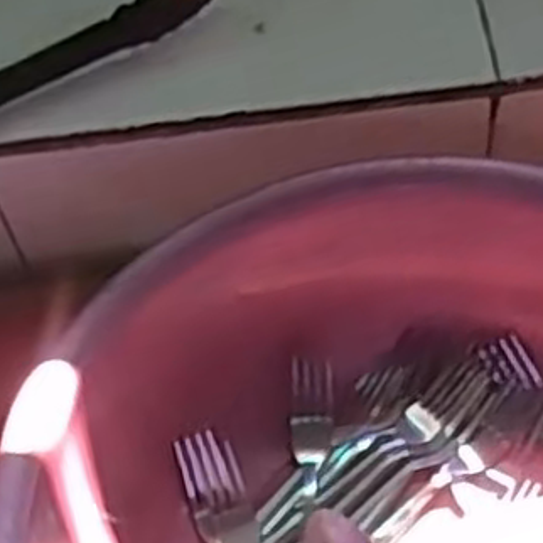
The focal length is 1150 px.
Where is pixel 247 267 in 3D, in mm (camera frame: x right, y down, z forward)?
(-13, -2, 623)

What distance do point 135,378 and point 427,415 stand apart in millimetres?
169

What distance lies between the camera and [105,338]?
580 millimetres

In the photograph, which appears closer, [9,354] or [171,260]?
[171,260]

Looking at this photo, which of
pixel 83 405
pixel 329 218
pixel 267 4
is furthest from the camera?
pixel 267 4

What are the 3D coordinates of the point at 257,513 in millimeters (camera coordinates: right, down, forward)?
(-8, 134, 629)

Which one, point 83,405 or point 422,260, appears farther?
point 422,260

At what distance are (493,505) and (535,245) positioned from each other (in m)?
0.143

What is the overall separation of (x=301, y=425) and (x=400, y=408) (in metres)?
0.058

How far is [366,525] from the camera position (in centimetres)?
61.4

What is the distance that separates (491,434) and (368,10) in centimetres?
26.7

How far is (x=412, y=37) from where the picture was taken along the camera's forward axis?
27.27 inches

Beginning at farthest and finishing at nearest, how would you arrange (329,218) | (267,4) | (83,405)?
(267,4)
(329,218)
(83,405)

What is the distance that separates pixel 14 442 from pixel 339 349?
0.682ft

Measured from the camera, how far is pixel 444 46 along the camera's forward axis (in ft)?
2.247

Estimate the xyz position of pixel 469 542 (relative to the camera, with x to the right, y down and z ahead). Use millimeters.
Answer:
(107, 146, 609)

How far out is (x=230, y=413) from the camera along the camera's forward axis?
2.076 feet

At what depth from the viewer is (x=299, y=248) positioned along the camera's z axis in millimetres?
635

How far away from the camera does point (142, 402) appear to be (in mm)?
599

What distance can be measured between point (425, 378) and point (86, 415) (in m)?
0.199

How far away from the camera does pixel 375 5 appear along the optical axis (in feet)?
2.334

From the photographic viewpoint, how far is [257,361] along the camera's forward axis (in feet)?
2.099
